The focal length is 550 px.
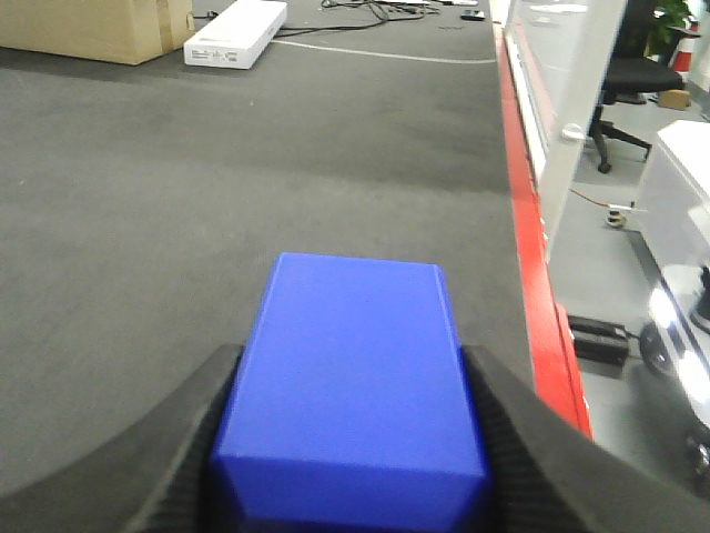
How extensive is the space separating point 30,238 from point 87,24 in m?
0.735

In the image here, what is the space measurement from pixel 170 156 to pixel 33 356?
1.352 ft

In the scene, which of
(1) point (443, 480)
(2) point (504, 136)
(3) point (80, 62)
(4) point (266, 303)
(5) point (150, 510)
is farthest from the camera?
(3) point (80, 62)

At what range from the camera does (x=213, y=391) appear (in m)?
0.101

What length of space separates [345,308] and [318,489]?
50 mm

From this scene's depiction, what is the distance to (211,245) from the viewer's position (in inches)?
23.35

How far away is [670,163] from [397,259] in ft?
5.777

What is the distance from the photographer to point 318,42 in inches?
56.92

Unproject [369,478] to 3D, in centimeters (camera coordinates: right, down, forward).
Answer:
(0.2, 3.7, 8.9)

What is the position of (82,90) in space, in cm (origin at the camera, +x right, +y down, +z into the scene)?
(-49.4, -28.7, 100.5)

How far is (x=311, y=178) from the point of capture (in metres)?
0.752

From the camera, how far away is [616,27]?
24.27 inches

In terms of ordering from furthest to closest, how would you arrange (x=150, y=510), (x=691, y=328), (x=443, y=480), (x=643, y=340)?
(x=643, y=340)
(x=691, y=328)
(x=443, y=480)
(x=150, y=510)

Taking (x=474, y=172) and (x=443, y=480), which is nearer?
(x=443, y=480)

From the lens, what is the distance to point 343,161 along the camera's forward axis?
2.656ft

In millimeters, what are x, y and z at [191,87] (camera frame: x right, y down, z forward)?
(-315, -311, 1064)

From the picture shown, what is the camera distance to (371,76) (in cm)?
120.7

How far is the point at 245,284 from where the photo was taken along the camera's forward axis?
21.09 inches

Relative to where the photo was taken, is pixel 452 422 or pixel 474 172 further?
pixel 474 172

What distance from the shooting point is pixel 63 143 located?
2.621 feet

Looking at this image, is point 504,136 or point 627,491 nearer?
point 627,491

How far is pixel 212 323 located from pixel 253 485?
40.9cm

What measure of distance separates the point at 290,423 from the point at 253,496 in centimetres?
1.3
